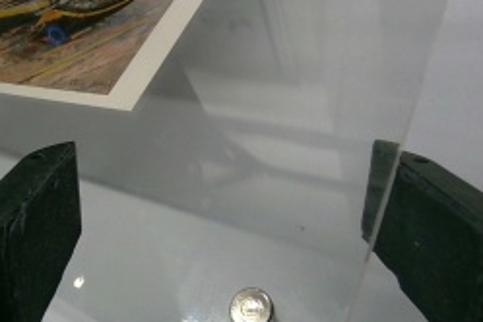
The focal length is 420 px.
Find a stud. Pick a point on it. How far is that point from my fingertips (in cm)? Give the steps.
Where the fingertips would meet: at (220, 175), depth ≈ 11.2 cm
Stud: at (253, 309), depth ≈ 13.2 cm
Forward = object depth - fingertip depth = 13.2 - 11.2 = 2.0 cm
Right of the fingertips ≈ 1.2 cm
Down from the fingertips ≈ 4.3 cm
Distance = sqrt(forward^2 + right^2 + down^2) = sqrt(2.0^2 + 1.2^2 + 4.3^2) = 4.9 cm
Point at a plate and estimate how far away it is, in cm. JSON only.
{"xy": [282, 86], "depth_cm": 17.2}
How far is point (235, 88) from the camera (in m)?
0.182
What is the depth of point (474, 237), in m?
0.068
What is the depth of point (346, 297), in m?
0.124
